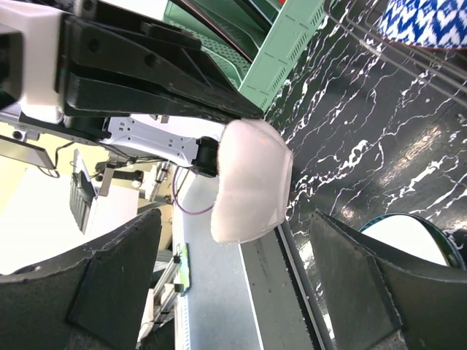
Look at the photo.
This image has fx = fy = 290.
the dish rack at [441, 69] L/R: right
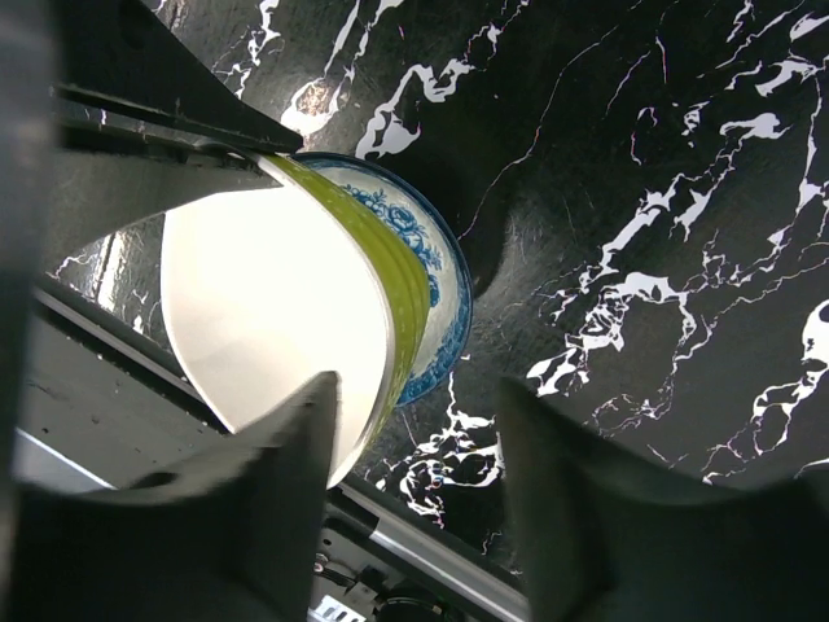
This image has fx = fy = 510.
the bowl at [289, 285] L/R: left
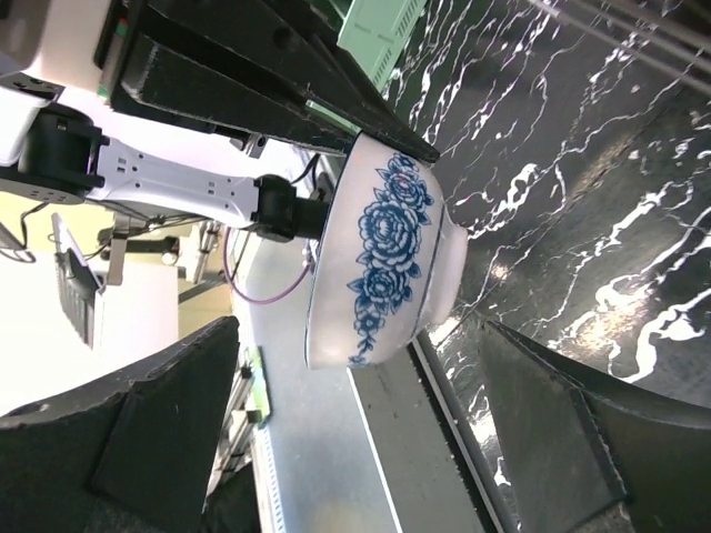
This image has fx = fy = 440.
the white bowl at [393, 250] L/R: right
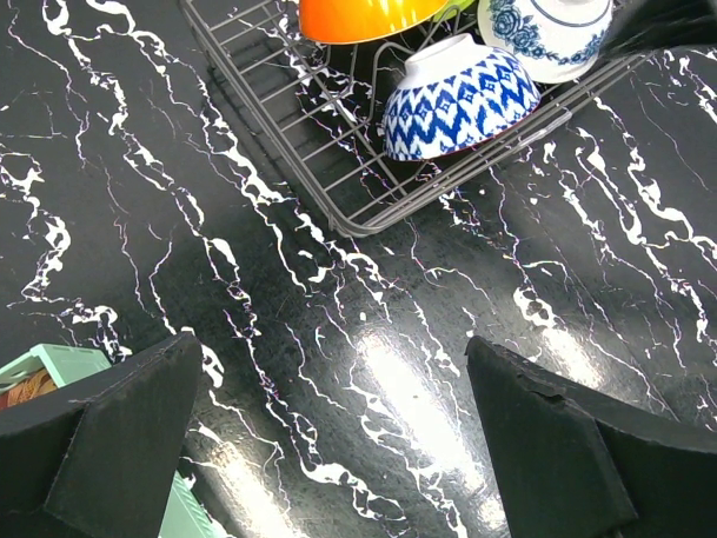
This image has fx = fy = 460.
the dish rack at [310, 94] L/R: left
